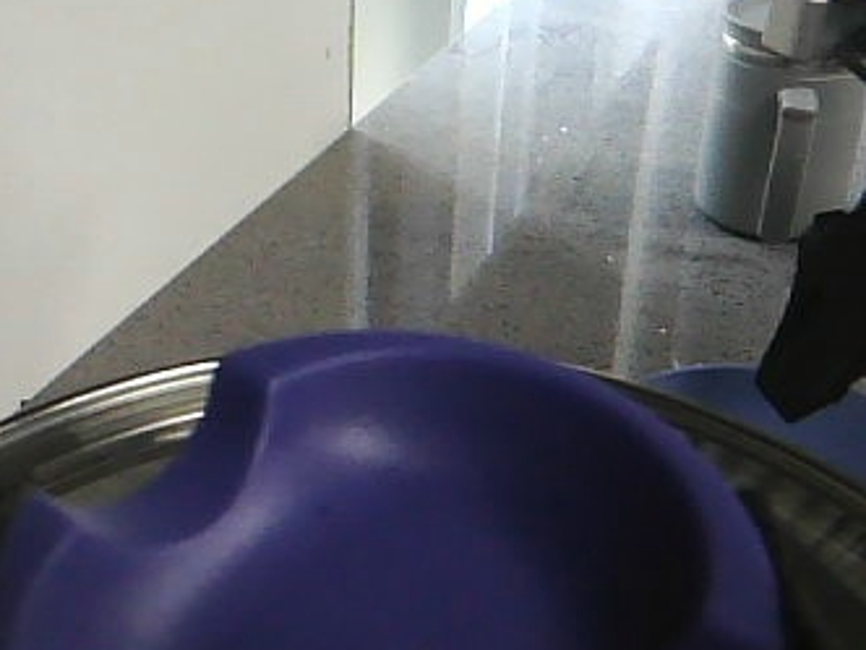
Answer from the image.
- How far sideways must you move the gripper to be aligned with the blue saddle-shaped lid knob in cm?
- 0.5 centimetres to the right.
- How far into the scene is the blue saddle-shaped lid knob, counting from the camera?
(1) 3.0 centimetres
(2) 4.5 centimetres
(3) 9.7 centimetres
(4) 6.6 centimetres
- (3) 9.7 centimetres
